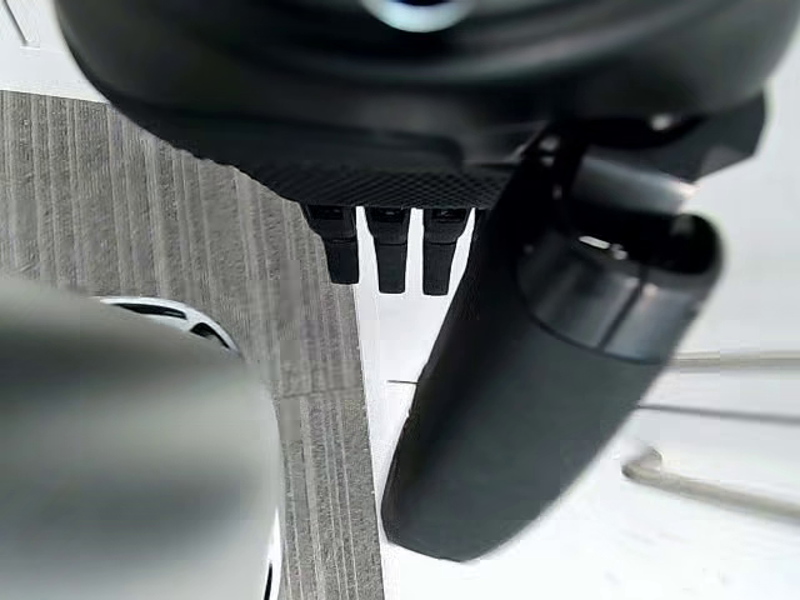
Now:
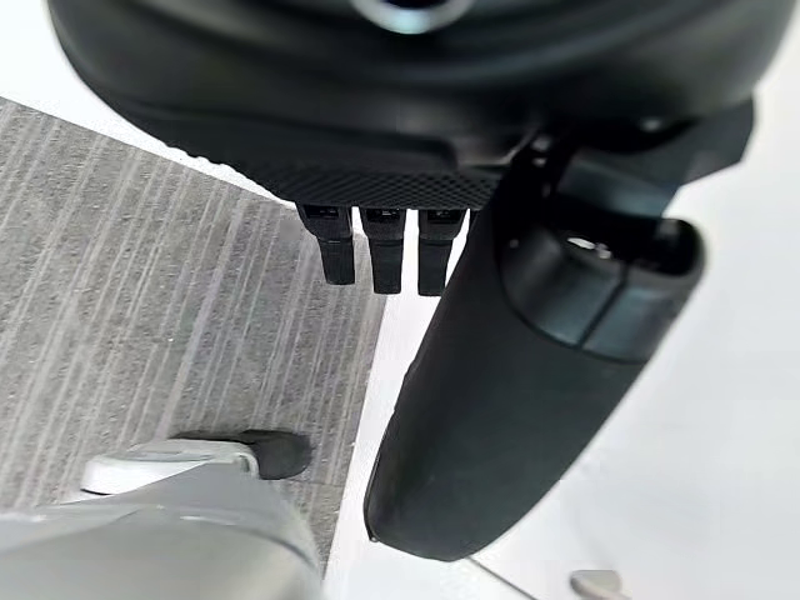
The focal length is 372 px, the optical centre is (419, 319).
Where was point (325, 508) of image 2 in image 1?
[352, 407]
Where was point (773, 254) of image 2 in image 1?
out of view
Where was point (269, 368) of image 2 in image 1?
[251, 298]
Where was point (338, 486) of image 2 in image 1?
[357, 387]
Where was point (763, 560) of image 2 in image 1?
[776, 287]
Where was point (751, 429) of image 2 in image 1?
[754, 178]
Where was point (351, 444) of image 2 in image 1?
[356, 347]
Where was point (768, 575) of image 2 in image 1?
[783, 297]
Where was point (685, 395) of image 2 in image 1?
hidden
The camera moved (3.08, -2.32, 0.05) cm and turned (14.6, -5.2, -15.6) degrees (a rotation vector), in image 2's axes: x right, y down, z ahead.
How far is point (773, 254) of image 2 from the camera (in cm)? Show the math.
In image 1: out of view, so can't triangulate
Estimated depth ≈ 16.7 cm
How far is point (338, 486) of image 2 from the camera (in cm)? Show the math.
In image 1: (357, 387)
Lens distortion: small
With the camera's turn undone = (357, 387) rotated by (-14.6, 5.2, 15.6) degrees = (357, 473)
Shift in x = 357 − 338 = 19 px
Pixels from centre = 357 − 419 = -62 px
Depth = (focal length × move right − pixels from centre × move ahead) ÷ shift = (372 × 3.08 − (-62) × 0.05) ÷ 19 = (1145.76 − (-3.1)) ÷ 19 = 1148.86 ÷ 19 = 60.5 cm
